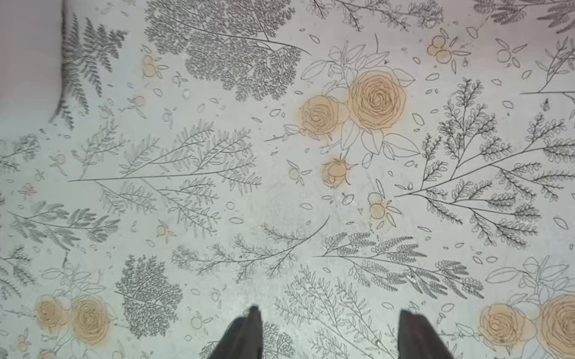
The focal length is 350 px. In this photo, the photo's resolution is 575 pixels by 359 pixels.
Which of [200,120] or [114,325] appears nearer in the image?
[200,120]

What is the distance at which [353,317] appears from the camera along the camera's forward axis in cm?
26.0

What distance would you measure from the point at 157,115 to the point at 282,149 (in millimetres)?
107

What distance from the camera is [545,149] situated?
0.209 metres

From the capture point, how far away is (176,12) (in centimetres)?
27.6

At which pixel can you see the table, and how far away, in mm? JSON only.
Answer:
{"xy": [321, 185], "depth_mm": 257}

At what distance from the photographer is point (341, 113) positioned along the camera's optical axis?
0.246m

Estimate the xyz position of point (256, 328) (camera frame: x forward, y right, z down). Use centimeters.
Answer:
(10.7, -0.8, 3.9)

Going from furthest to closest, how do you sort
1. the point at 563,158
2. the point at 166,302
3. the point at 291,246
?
the point at 166,302 > the point at 291,246 > the point at 563,158

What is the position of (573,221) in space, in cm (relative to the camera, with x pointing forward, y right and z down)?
(20.9, 18.1, 2.5)

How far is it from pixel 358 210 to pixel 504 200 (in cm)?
9.7

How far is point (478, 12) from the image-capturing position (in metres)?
0.210

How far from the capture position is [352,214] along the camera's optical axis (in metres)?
0.252

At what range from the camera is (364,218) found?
0.249 metres

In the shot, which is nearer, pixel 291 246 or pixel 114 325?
pixel 291 246

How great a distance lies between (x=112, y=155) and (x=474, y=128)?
0.919 feet

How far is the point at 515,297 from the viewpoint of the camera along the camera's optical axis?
0.225 m

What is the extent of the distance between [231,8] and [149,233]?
0.179 meters
